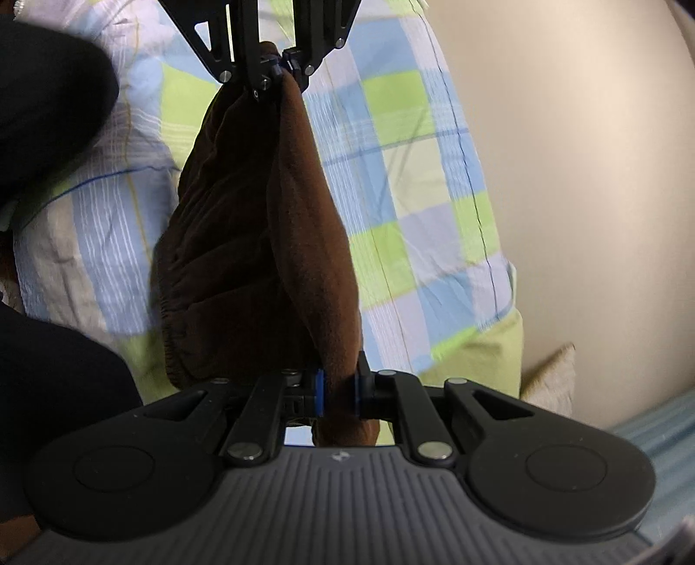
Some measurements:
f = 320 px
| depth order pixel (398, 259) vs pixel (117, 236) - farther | pixel (398, 259) |
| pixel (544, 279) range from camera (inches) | 40.0 |
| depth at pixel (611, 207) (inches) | 34.2 |
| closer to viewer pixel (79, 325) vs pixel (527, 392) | pixel (79, 325) |
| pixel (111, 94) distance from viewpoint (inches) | 9.3 |
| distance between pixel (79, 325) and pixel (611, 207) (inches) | 57.1 |
